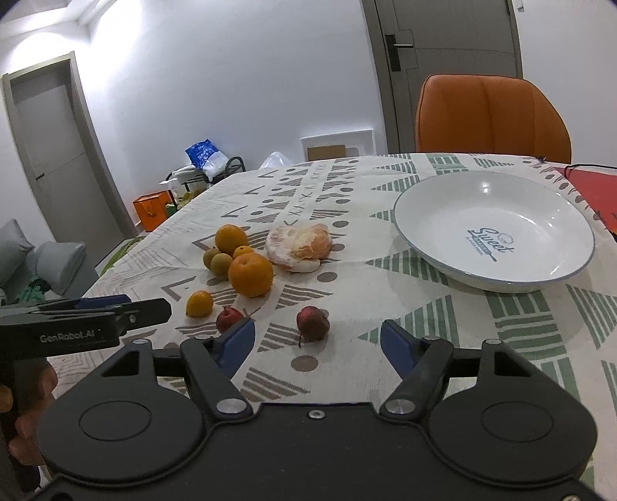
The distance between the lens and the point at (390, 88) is 1.43m.
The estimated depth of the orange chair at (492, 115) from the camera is 0.63m.
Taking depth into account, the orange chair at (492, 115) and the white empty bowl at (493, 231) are 0.60m apart.
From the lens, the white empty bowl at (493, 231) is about 0.27m away.
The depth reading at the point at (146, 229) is 2.49m.
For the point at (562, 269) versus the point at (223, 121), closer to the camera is the point at (562, 269).
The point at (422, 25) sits 1.14m from the camera.
